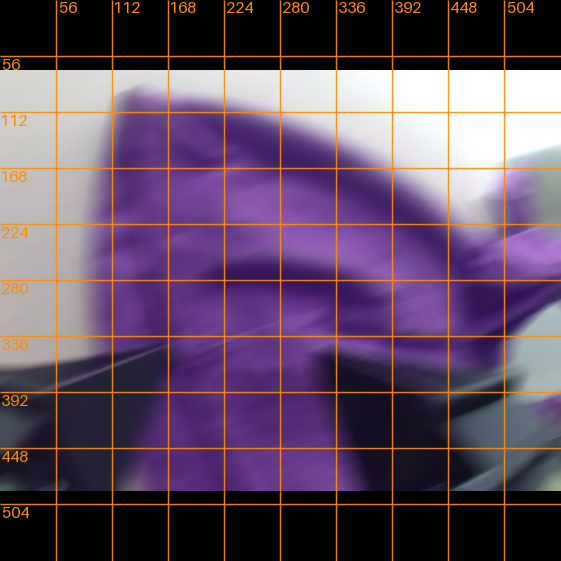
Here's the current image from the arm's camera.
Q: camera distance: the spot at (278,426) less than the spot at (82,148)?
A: No
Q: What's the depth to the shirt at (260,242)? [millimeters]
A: That's 126 mm.
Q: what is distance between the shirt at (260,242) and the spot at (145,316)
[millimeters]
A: Roughly 64 mm.
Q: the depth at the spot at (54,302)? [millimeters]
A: About 90 mm from the camera.
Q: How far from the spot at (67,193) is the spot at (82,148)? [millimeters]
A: Close to 27 mm.
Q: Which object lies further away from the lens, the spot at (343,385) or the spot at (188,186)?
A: Farther: the spot at (188,186)
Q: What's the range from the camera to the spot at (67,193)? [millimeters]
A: Depth: 96 mm.
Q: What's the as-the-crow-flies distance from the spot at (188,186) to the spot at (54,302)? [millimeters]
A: ~85 mm
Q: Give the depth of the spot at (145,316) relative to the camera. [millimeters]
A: About 108 mm.
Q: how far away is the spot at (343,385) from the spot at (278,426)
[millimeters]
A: It comes to 68 mm.
